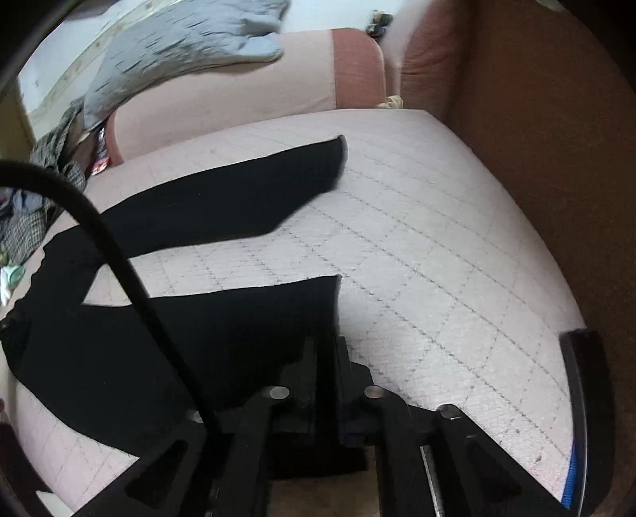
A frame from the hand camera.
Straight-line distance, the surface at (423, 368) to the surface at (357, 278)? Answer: Approximately 2.5 inches.
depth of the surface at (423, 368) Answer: The surface at (423, 368) sits about 4.2 inches away.
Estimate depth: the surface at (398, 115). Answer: It's roughly 13.5 inches from the lens.
